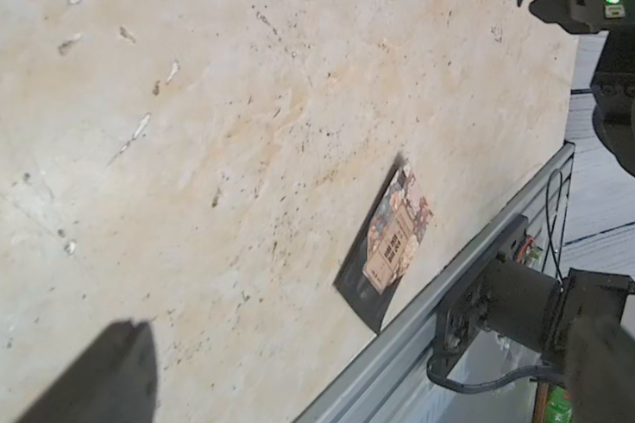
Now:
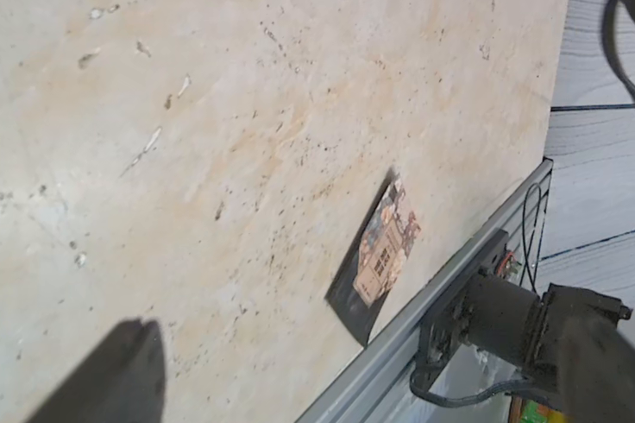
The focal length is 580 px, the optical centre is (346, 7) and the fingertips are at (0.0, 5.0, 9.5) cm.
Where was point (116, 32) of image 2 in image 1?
[96, 17]
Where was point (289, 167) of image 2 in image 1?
[289, 153]
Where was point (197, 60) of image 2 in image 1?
[185, 45]
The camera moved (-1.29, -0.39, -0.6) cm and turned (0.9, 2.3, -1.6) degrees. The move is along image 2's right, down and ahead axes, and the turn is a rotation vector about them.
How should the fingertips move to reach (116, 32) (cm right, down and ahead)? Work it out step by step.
Same point in image 1: (96, 17)
Lens distortion: small
Without the rotation = (96, 17) rotated by (-0.9, -2.3, 1.6) degrees = (67, 19)
Disparity in x = 67 − 116 = -49 px
Pixels from centre = 67 − 346 = -279 px
Depth = (focal length × move right − pixels from centre × move ahead) / disparity = (580 × (-1.29) − (-279) × (-0.6)) / (-49) = (-748.2 − 167.4) / (-49) = -915.6 / (-49) = 18.7 cm
Right of the camera = (x − centre x) × depth / focal length = (116 − 346) × 18.7 / 580 = -7.4 cm
Down from the camera = (y − centre y) × depth / focal length = (32 − 7) × 18.7 / 580 = 0.8 cm
Offset = (right, down, depth) − fingertips = (-7.4, 0.8, 18.7) − (0.0, 5.0, 9.5) = (-7.4, -4.2, 9.2) cm
Between the fingers? no
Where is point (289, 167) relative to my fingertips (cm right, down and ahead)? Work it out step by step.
Same point in image 1: (289, 153)
Lens distortion: small
Without the rotation = (289, 153) rotated by (-0.9, -2.3, 1.6) degrees = (261, 161)
Disparity in x = 261 − 289 = -28 px
Pixels from centre = 261 − 346 = -85 px
Depth = (focal length × move right − pixels from centre × move ahead) / disparity = (580 × (-1.29) − (-85) × (-0.6)) / (-28) = (-748.2 − 51) / (-28) = -799.2 / (-28) = 28.5 cm
Right of the camera ≈ -2.8 cm
Down from the camera ≈ 7.3 cm
Offset = (right, down, depth) − fingertips = (-2.8, 7.3, 28.5) − (0.0, 5.0, 9.5) = (-2.8, 2.3, 19.0) cm
Between the fingers? no
